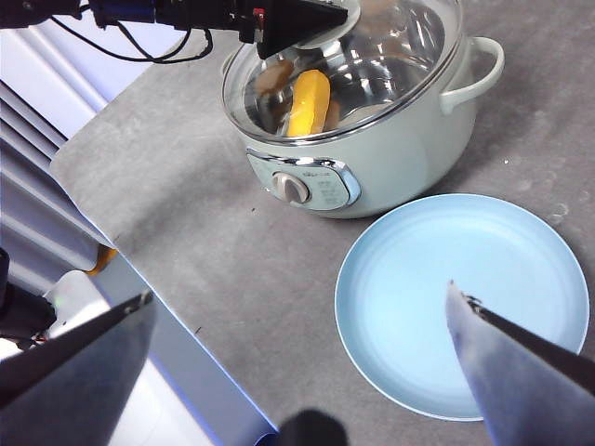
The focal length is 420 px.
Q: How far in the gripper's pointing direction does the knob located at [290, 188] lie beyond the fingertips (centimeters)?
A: About 26.8 cm.
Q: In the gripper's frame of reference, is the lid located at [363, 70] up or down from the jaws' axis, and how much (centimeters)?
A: Up 6.0 cm.
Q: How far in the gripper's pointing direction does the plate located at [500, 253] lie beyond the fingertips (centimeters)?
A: About 22.4 cm.
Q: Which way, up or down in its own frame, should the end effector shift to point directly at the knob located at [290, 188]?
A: Down.
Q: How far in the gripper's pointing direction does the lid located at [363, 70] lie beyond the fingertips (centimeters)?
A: About 41.5 cm.
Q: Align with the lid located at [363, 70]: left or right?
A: Right.
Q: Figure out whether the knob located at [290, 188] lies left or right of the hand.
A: Left.
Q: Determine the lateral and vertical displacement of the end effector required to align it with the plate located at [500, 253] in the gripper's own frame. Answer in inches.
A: Right 6.9 in / down 3.5 in.
